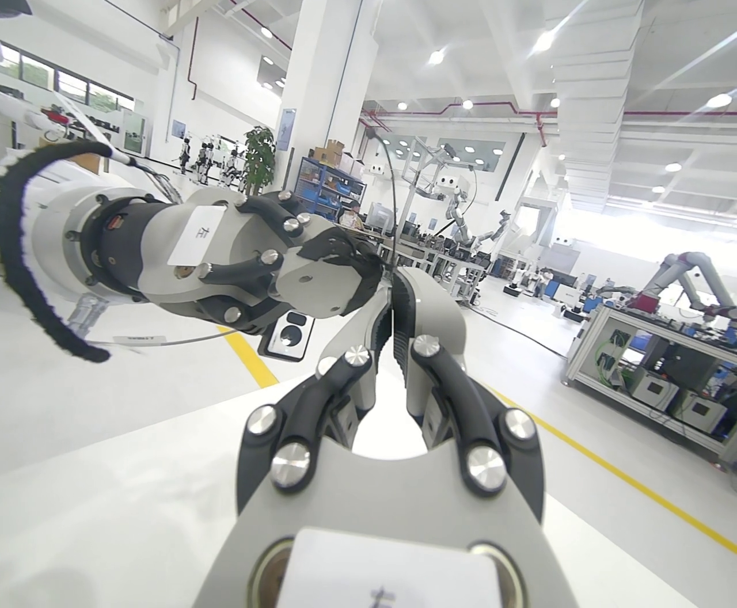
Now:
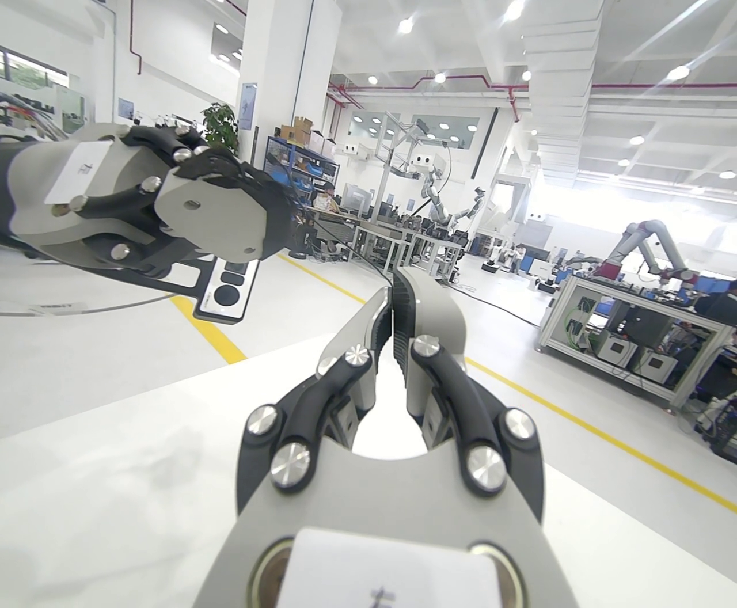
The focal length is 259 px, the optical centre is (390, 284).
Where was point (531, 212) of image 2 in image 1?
[557, 236]
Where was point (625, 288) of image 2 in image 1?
[663, 323]
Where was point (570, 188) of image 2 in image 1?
[600, 213]
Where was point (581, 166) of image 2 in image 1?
[611, 191]
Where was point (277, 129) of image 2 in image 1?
[311, 150]
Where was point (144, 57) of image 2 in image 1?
[199, 85]
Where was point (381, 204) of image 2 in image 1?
[405, 223]
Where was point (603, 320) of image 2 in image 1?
[639, 356]
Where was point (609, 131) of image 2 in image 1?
[643, 157]
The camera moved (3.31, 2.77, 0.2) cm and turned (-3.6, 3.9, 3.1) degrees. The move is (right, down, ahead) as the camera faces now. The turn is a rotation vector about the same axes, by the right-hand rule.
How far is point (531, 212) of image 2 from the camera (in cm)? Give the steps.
Same point in image 1: (557, 236)
Lens distortion: small
With the camera's turn undone = (557, 236) rotated by (3.6, -3.9, -3.1) degrees = (532, 213)
Disparity in x = 532 - 531 = 1 px, too small to triangulate
Estimated depth ≈ 584.2 cm
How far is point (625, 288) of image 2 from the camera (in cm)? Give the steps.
Same point in image 1: (663, 323)
Lens distortion: small
With the camera's turn undone = (663, 323) rotated by (3.6, -3.9, -3.1) degrees = (628, 291)
Disparity in x = 628 - 625 = 3 px, too small to triangulate
Estimated depth ≈ 240.4 cm
